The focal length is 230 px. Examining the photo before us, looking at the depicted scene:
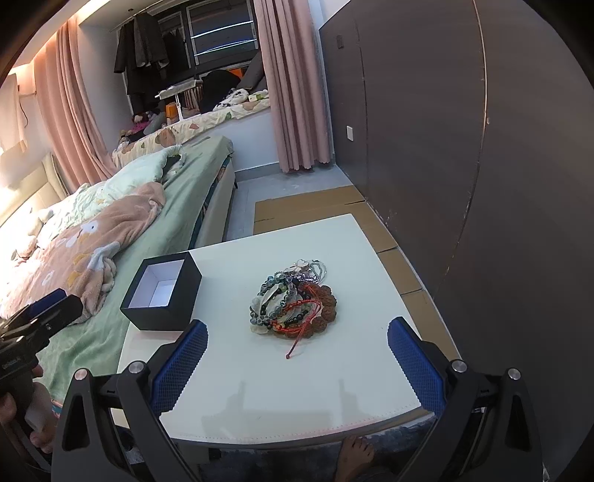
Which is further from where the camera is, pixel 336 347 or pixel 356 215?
pixel 356 215

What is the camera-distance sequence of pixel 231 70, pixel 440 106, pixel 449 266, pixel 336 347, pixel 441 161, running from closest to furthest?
pixel 336 347 → pixel 440 106 → pixel 441 161 → pixel 449 266 → pixel 231 70

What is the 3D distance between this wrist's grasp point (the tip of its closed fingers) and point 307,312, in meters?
0.17

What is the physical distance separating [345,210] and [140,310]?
3.888ft

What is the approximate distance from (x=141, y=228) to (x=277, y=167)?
4.776 feet

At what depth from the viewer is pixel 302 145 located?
1.59 meters

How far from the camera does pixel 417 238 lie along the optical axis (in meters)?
0.82

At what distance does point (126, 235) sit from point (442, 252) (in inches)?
38.93

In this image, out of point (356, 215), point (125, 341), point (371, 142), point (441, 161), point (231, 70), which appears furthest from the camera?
point (231, 70)

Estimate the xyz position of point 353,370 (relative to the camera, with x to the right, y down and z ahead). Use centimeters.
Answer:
(6.4, 13.3, 23.0)

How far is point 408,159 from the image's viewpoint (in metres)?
0.73

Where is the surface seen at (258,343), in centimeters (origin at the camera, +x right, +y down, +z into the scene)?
(-5.1, 11.6, 27.8)

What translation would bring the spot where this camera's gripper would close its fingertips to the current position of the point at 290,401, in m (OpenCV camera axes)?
(-0.009, 0.127, 0.086)

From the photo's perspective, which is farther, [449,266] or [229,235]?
[229,235]

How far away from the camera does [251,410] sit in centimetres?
21.0

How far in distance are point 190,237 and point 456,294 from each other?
894 millimetres

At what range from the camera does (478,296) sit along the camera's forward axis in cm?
48.6

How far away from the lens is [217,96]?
1.59m

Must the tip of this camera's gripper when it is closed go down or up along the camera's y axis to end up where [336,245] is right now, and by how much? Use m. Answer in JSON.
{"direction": "up", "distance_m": 0.052}

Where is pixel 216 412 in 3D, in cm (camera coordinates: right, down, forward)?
(-9.5, 18.6, 20.9)

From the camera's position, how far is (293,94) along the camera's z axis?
4.348 feet

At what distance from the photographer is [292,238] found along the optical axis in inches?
16.85

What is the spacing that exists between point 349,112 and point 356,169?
1.236ft

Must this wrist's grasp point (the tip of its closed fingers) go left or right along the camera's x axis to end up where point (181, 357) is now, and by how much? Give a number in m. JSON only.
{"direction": "left", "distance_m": 0.048}

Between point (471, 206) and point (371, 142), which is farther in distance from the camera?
point (371, 142)

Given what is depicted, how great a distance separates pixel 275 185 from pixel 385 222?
36.72 inches

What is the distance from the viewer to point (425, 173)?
65.7 cm
